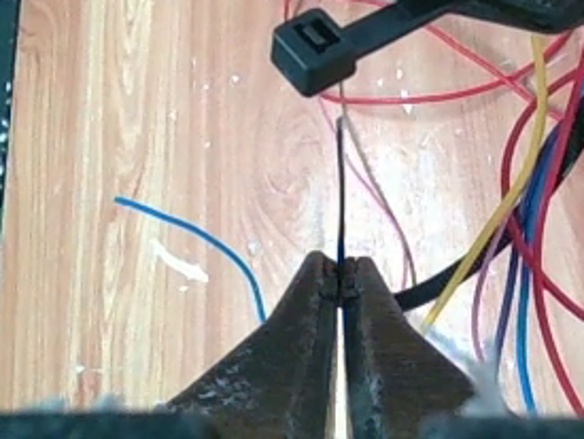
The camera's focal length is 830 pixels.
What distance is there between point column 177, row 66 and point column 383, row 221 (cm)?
12.5
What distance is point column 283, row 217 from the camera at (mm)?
291
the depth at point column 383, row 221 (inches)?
10.5
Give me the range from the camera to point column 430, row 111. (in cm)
26.4
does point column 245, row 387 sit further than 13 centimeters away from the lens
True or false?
false
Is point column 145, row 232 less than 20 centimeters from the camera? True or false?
false
